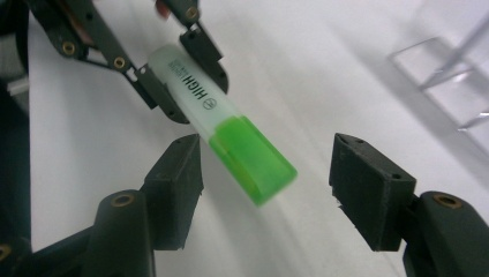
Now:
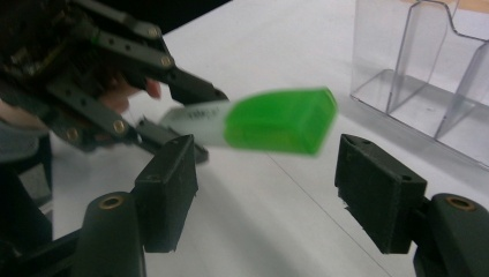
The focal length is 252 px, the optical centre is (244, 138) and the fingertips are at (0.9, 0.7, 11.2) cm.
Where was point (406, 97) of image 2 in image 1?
[450, 75]
